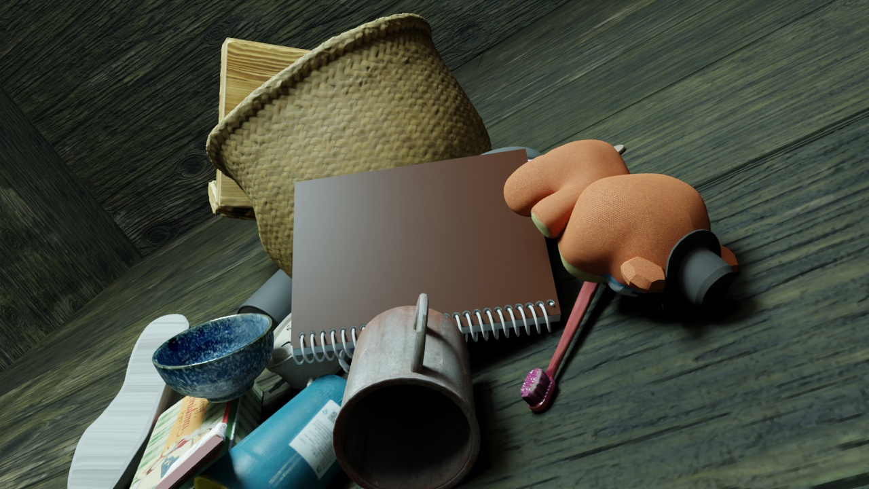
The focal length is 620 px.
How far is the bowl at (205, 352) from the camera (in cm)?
60.7
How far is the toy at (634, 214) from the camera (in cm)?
43.8
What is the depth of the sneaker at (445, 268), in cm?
56.1
